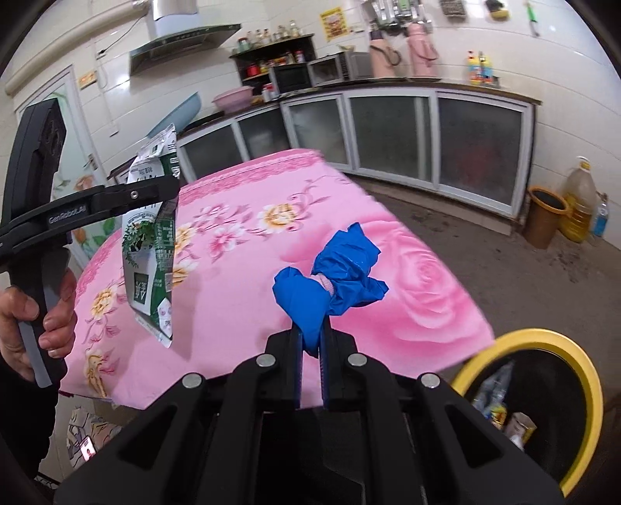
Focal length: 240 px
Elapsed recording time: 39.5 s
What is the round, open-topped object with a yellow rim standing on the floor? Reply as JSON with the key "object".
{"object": "trash bin"}
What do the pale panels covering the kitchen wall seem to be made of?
They seem to be made of glazed ceramic tile.
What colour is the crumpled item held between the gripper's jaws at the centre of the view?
Bright blue
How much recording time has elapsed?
39.5 s
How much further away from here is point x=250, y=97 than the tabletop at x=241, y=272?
~1.307 m
